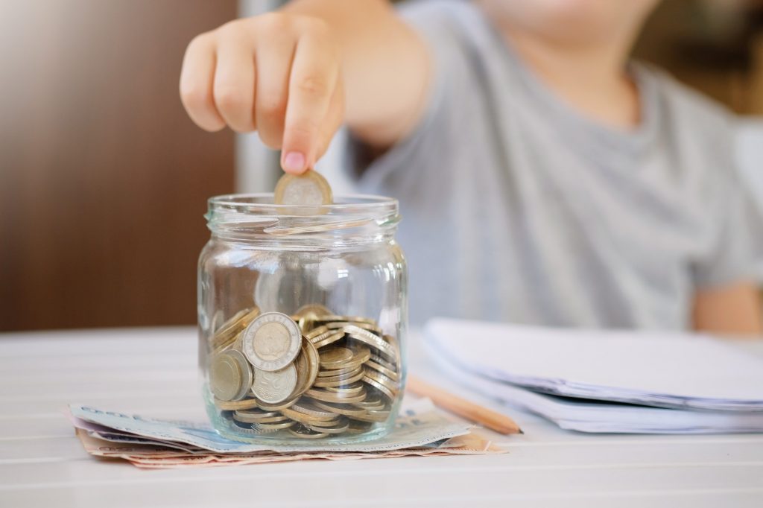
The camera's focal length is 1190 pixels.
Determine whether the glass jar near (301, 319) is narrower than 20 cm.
yes

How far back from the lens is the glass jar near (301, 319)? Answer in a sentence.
The glass jar near (301, 319) has a depth from the camera of 50.8 cm.

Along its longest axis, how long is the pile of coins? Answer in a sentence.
At its longest, the pile of coins measures roughly 7.8 cm.

